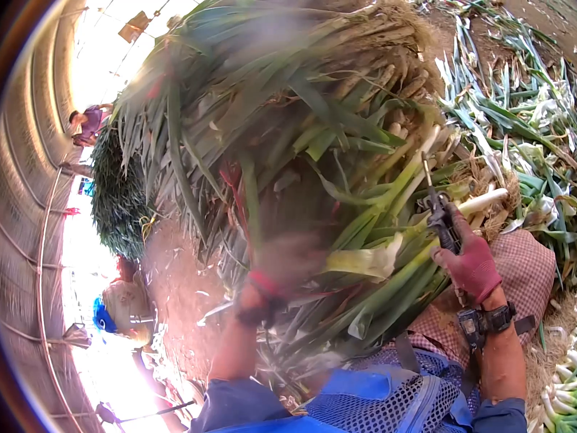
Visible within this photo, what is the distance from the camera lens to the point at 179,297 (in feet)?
4.982

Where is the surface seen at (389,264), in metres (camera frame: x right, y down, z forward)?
(0.178, 0.086, 0.356)

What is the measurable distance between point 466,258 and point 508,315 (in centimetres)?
11.6

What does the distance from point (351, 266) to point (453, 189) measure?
0.312 meters

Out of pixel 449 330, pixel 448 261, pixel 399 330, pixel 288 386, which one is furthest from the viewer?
pixel 288 386

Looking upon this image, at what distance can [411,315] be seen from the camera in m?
0.440

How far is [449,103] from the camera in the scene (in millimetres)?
610

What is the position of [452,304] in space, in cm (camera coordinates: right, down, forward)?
(33.5, 18.7, 34.0)

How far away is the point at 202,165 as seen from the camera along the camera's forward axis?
39.5cm

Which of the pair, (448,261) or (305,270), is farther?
(305,270)

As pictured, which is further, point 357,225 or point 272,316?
point 357,225

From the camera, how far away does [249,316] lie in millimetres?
317

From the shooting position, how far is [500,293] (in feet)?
0.607

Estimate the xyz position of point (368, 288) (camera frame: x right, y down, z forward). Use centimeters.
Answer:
(17.4, 16.0, 44.8)

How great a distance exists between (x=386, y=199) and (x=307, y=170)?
18.4 cm

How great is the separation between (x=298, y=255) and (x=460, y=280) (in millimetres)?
250

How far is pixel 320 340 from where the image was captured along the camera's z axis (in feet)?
1.430

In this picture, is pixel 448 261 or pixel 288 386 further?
pixel 288 386

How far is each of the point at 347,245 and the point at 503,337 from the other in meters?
0.362

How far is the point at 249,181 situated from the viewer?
0.445 meters

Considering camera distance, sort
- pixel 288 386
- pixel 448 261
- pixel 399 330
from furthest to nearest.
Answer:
pixel 288 386 → pixel 399 330 → pixel 448 261

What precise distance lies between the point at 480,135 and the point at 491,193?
0.662ft

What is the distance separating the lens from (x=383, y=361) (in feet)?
1.108
